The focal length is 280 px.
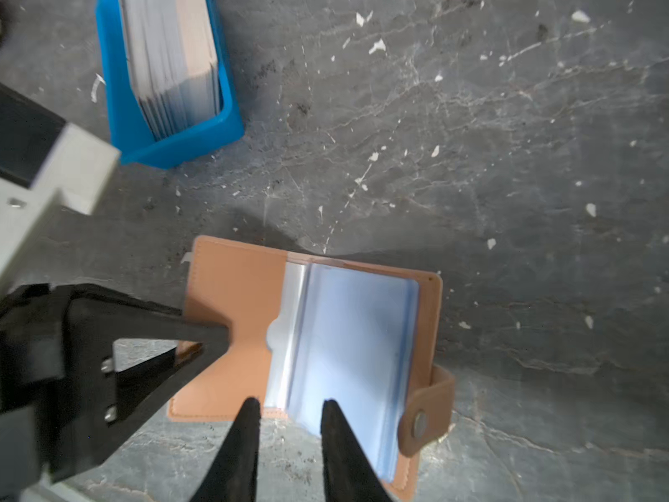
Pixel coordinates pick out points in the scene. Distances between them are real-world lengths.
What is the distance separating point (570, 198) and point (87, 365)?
25.4 cm

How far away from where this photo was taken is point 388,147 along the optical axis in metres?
0.194

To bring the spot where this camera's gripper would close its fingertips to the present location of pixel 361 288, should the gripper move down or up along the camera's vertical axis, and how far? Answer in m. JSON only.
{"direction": "up", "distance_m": 0.031}

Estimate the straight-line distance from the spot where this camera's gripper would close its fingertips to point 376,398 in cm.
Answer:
7.2

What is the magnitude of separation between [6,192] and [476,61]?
250 millimetres

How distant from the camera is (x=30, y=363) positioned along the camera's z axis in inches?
3.26

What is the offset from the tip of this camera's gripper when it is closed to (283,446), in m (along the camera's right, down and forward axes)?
(-0.019, 0.073, 0.093)

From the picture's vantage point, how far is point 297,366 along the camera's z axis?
0.180 m

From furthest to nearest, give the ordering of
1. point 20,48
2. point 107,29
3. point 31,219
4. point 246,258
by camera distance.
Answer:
point 20,48, point 107,29, point 246,258, point 31,219

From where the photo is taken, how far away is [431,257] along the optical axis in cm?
18.5

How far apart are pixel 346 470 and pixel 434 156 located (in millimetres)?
173

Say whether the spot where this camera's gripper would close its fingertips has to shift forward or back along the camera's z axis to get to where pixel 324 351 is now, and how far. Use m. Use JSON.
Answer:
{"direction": "forward", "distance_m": 0.080}

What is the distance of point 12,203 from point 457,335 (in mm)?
223

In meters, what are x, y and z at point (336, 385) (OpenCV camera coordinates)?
(0.000, 0.074, 0.165)

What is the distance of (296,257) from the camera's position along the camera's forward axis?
0.590 feet

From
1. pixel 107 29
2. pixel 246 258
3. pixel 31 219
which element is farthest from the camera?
pixel 107 29

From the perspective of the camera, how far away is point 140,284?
211 millimetres

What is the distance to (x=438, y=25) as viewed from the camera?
0.197m

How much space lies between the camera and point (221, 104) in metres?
0.189

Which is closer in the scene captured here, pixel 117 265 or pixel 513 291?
pixel 513 291

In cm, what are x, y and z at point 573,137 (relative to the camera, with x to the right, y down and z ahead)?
(13.2, -6.0, 18.2)

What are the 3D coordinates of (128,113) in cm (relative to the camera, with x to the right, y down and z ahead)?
(-15.3, -9.6, 18.7)

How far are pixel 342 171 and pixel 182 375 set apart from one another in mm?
153

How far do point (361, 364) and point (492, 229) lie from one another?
4.22 inches

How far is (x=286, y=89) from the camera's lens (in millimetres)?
208
